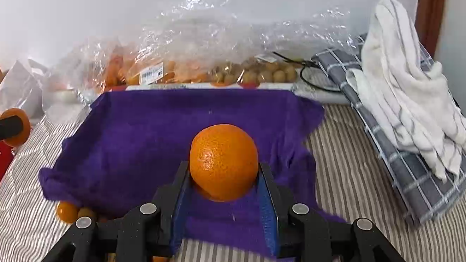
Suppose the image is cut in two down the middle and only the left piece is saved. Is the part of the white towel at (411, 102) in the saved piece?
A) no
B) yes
A)
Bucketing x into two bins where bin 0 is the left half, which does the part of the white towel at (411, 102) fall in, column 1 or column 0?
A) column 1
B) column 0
A)
